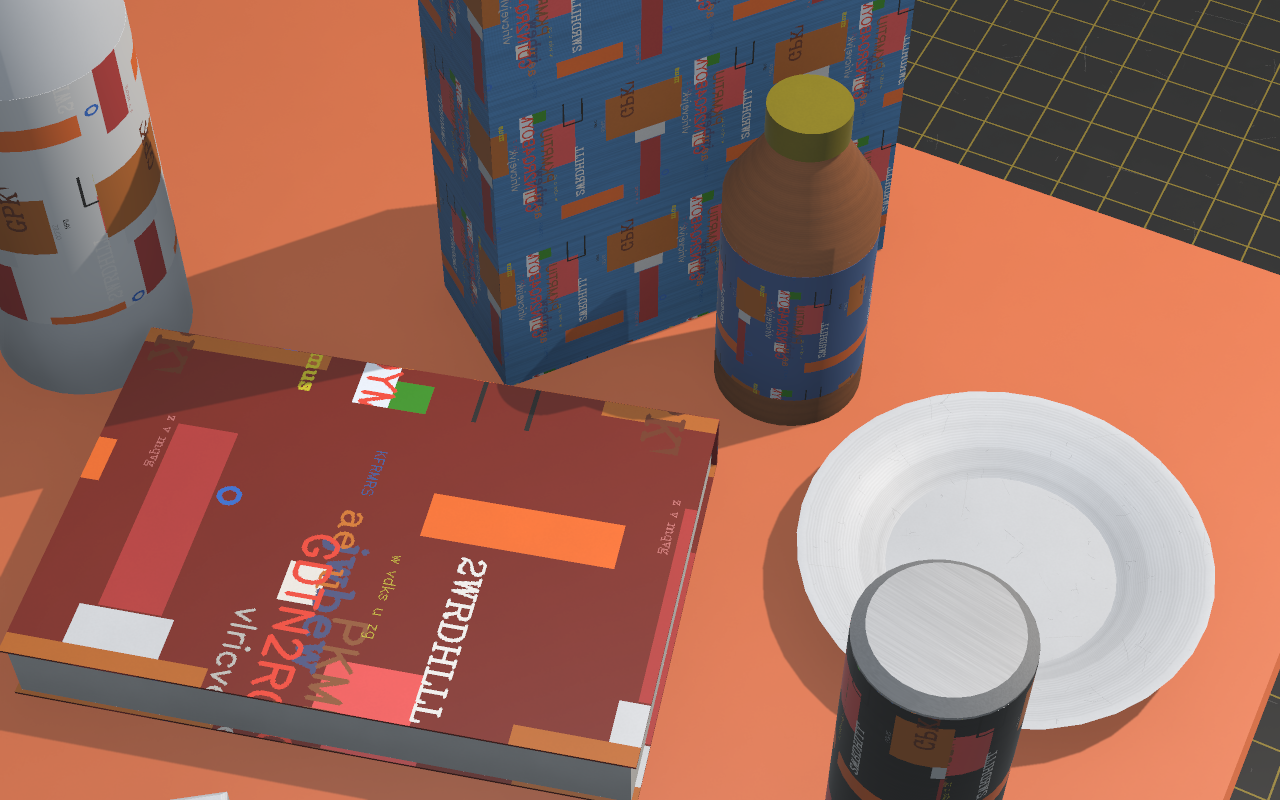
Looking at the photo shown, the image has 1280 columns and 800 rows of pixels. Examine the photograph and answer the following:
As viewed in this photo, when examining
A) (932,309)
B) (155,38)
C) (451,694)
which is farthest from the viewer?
(155,38)

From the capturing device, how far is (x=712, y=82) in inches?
29.98

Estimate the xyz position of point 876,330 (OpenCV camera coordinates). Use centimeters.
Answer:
(9.3, -2.7, 85.1)

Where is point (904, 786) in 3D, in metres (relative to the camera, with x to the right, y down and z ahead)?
(0.075, 0.110, 0.617)

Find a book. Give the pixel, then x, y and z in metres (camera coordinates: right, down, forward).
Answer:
(375, 564), at (-0.091, 0.057, 0.745)

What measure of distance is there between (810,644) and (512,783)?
0.382 ft

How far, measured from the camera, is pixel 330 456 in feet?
2.544

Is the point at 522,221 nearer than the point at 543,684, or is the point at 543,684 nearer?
the point at 543,684

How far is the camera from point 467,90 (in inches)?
28.95

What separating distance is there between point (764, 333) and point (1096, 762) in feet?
0.624

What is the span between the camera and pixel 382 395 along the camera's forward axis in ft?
2.604

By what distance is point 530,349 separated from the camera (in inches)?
32.29

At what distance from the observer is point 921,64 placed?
1894 millimetres

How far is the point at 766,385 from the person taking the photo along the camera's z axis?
0.804 meters

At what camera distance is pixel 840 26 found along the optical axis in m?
0.772

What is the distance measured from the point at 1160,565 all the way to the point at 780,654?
13.9 cm

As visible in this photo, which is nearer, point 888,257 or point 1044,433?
point 1044,433

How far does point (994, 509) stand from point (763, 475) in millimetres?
86
